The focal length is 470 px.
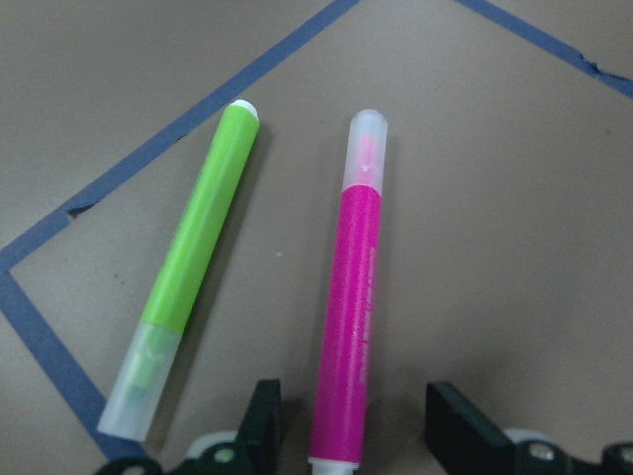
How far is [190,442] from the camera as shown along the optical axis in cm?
15.3

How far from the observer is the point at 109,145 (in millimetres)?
206

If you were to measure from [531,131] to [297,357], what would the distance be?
5.25 inches

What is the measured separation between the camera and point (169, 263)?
16.4cm

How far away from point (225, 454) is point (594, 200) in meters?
0.160

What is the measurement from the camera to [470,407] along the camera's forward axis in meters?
0.133

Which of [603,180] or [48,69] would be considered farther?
[48,69]

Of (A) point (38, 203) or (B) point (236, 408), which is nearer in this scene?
(B) point (236, 408)

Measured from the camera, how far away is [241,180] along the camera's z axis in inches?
7.63

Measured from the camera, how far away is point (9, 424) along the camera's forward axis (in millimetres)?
159

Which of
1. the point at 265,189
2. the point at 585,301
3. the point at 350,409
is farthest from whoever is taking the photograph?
the point at 265,189

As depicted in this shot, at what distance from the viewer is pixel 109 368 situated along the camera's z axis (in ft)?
0.540

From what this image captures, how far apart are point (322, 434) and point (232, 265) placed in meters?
0.071

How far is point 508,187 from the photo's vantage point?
0.605 ft

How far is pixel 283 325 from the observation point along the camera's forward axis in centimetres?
16.7

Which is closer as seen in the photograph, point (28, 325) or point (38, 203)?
point (28, 325)

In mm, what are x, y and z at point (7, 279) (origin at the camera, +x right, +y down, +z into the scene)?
(-120, 16, 182)

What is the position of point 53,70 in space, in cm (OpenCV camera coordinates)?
(-12.8, -8.1, 22.8)

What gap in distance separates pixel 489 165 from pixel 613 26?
101 mm

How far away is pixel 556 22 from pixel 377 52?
0.086 m

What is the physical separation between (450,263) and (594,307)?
0.051 m

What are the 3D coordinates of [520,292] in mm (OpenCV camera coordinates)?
(73, 20, 166)

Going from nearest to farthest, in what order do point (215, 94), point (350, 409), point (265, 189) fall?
point (350, 409)
point (265, 189)
point (215, 94)
